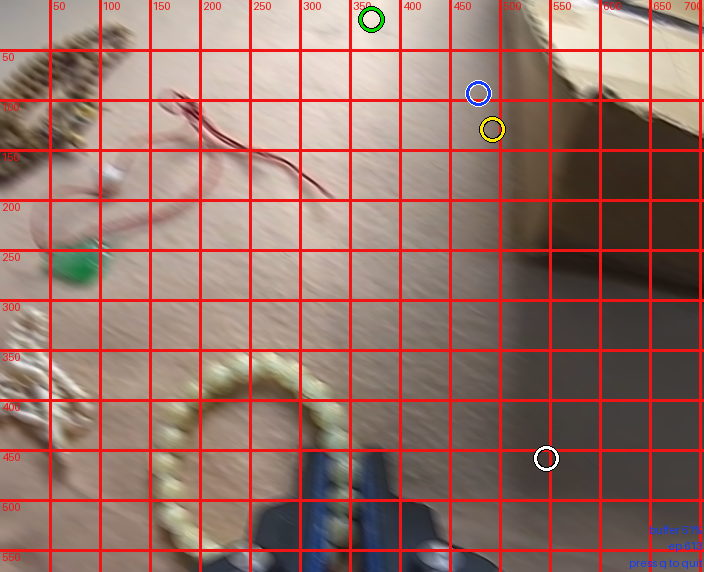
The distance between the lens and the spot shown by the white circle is 11.3 cm.
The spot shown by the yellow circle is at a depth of 16.2 cm.
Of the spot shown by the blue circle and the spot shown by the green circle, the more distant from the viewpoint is the spot shown by the green circle.
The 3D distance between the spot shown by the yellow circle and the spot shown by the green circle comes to 8.9 cm.
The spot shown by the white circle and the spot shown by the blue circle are 13.1 cm apart.
